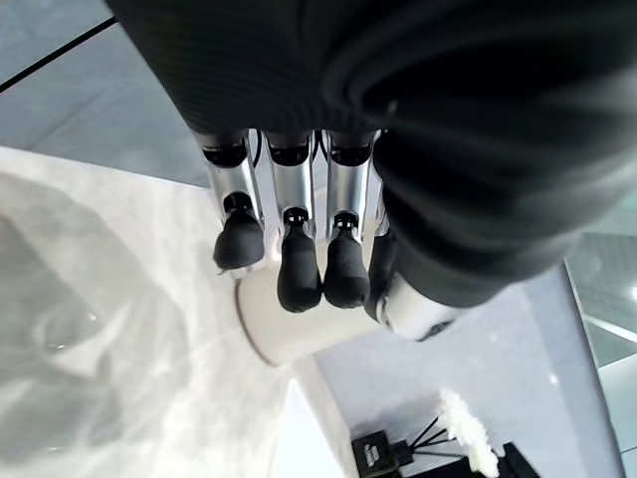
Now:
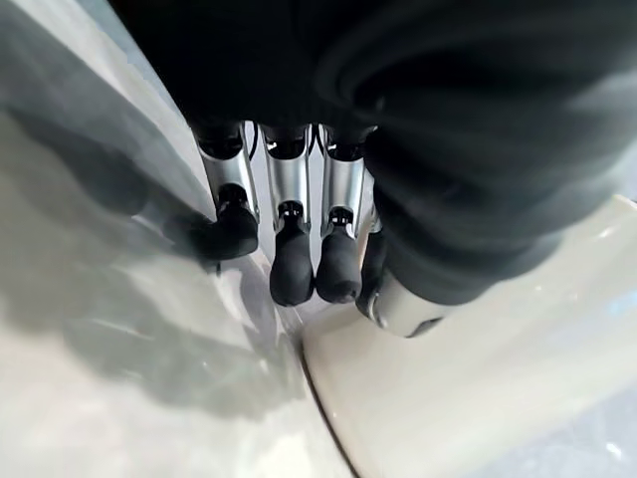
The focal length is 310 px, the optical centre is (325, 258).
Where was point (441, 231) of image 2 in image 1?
on the gripper
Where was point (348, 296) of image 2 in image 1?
moved
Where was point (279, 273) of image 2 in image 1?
moved
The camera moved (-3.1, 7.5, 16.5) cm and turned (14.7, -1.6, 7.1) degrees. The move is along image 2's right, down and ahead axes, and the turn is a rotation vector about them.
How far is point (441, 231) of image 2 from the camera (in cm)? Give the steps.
In image 1: it moves with the camera, so can't triangulate
Depth ≈ 7.7 cm
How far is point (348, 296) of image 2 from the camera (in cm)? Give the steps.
In image 1: it moved, so can't triangulate
Depth ≈ 12.8 cm
